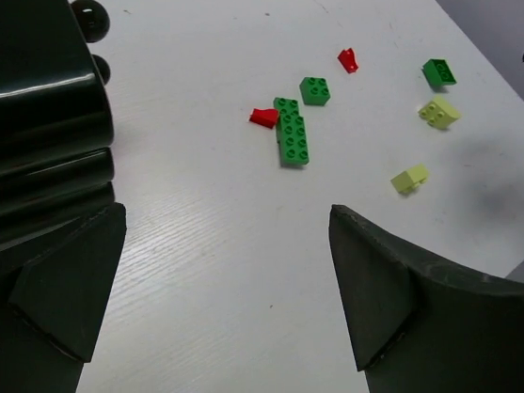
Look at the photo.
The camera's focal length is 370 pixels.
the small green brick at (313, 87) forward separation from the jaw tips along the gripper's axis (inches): 12
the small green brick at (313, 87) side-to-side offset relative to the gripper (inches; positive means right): 4
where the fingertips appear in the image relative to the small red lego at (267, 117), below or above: below
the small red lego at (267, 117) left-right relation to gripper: right
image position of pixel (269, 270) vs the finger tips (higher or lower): lower
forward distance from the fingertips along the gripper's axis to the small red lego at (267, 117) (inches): 10
